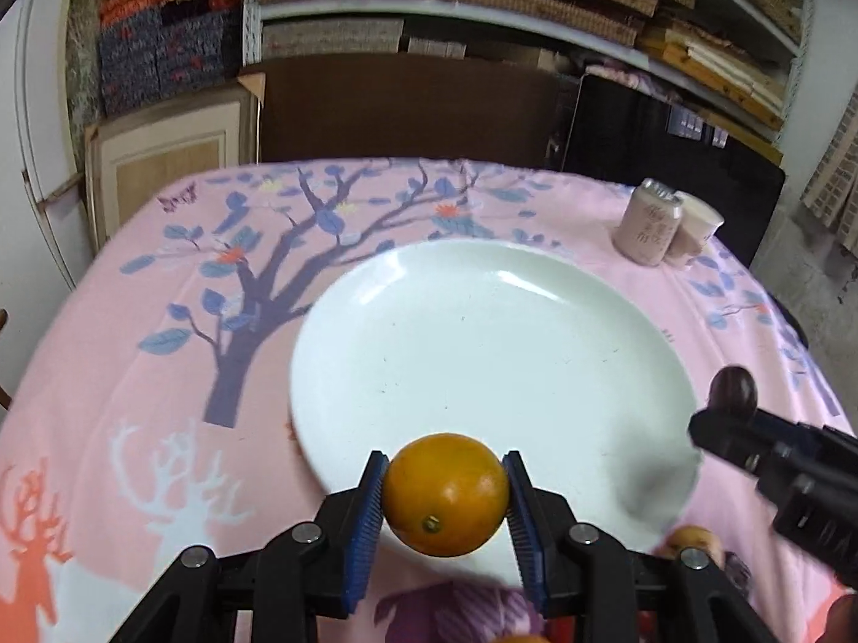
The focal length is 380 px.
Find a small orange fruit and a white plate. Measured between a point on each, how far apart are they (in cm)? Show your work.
Small orange fruit: at (447, 492), depth ≈ 9.1 cm
White plate: at (498, 343), depth ≈ 26.0 cm
Offset across the image ≈ 6.1 cm
Depth offset = 26.0 - 9.1 = 16.9 cm
Distance = √(offset across the image² + depth offset²) = √(6.1² + 16.9²) = 18.0 cm
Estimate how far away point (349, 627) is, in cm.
14.2
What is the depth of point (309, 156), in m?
0.874
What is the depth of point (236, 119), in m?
0.735
